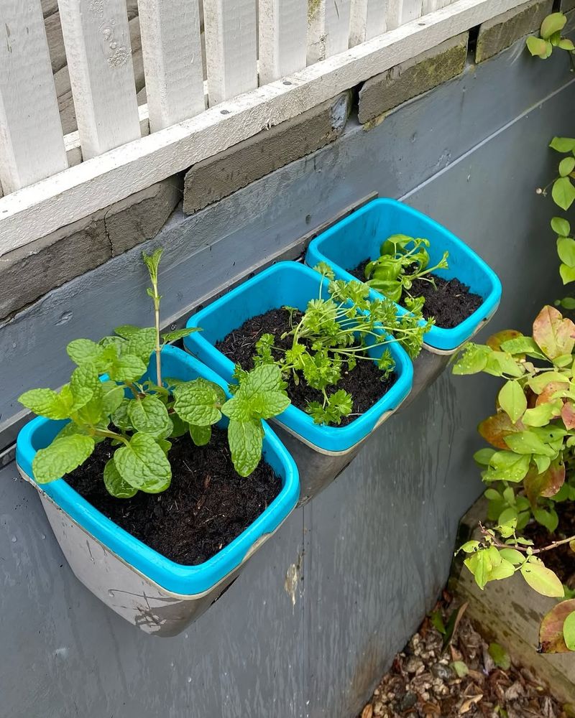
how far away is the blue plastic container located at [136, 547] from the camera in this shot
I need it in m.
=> approx. 0.836 meters
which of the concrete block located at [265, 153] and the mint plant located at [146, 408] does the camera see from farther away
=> the concrete block
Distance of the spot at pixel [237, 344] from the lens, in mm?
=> approx. 1037 millimeters
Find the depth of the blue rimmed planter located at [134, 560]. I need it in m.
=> approx. 0.841 meters
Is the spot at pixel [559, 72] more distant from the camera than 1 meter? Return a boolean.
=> true
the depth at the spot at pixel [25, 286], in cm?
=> approx. 85.8 centimeters
